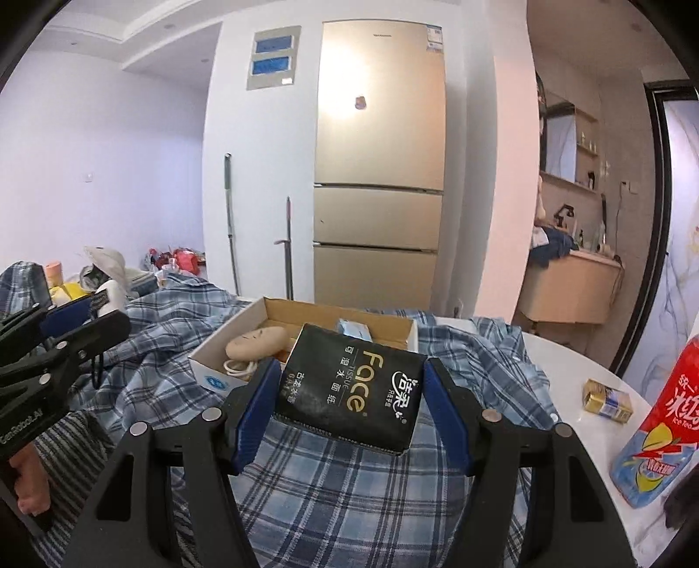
deeper object, the round white table at (568, 362) vs the fridge at (380, 174): The fridge.
nearest to cam (the open cardboard box at (209, 372)|the blue plaid cloth at (349, 489)): The blue plaid cloth.
nearer the camera, the spot at pixel (234, 132) or the spot at pixel (349, 461): The spot at pixel (349, 461).
the spot at pixel (272, 231) depth from viewpoint: 162.6 centimetres.
